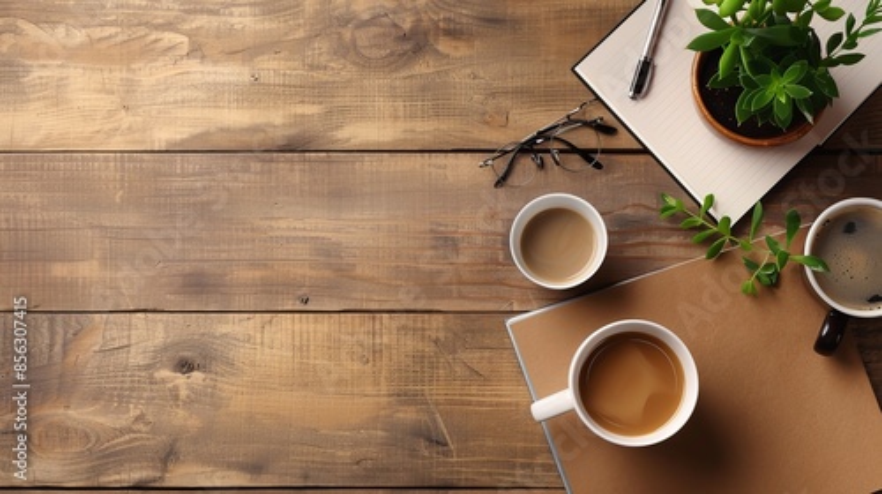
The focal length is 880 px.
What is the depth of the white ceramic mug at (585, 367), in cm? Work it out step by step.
Endpoints: (530, 405), (697, 405)
Actual span: about 17.2 cm
Span in pixels = 697 - 530 = 167 px
Depth = focal length * actual span / span in pixels = 880 * 17.2 / 167 = 90.6 cm
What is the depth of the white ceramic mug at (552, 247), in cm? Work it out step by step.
Endpoints: (508, 241), (609, 241)
Actual span: about 11.1 cm
Span in pixels = 609 - 508 = 101 px
Depth = focal length * actual span / span in pixels = 880 * 11.1 / 101 = 96.7 cm
